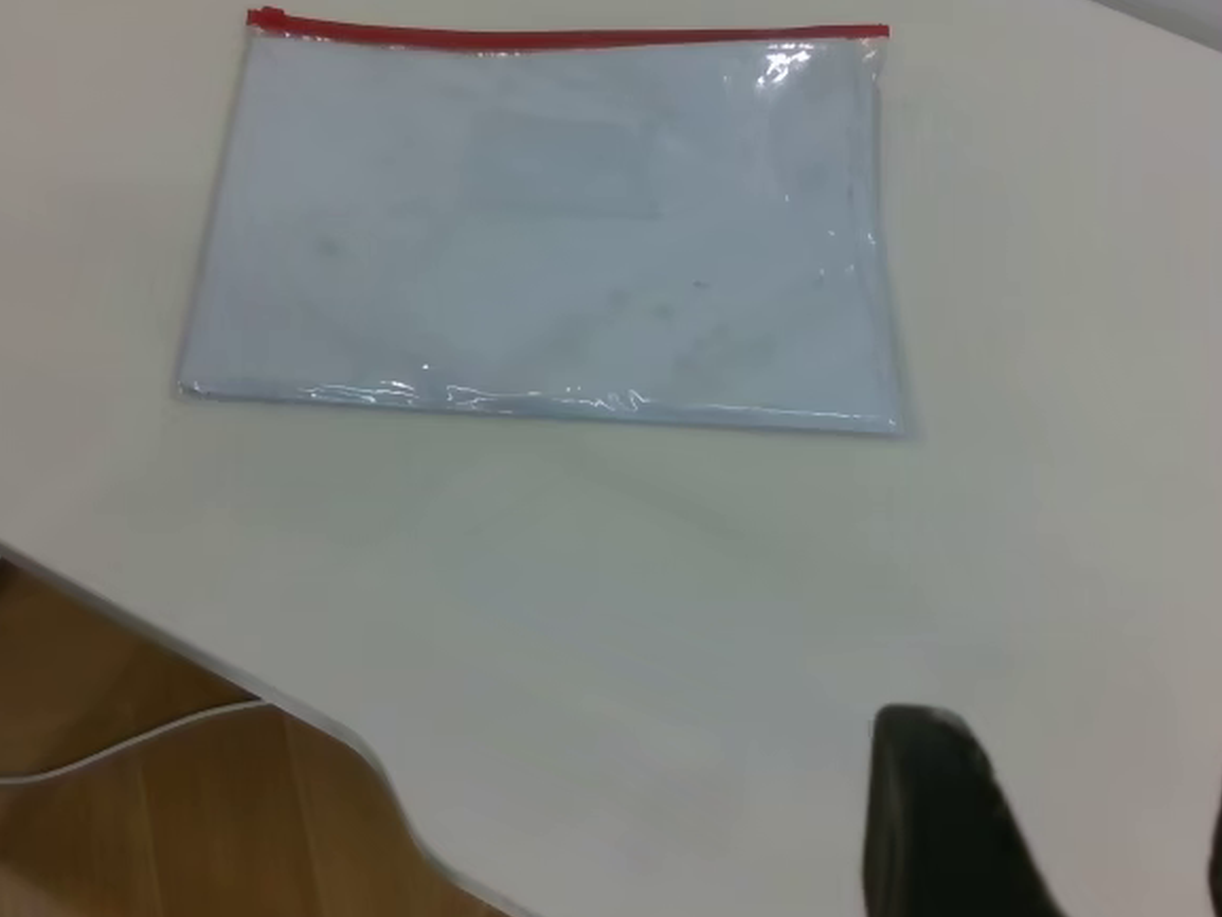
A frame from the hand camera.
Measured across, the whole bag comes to 12.5 in.
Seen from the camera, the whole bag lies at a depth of 24.1 in.
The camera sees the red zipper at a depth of 26.7 in.
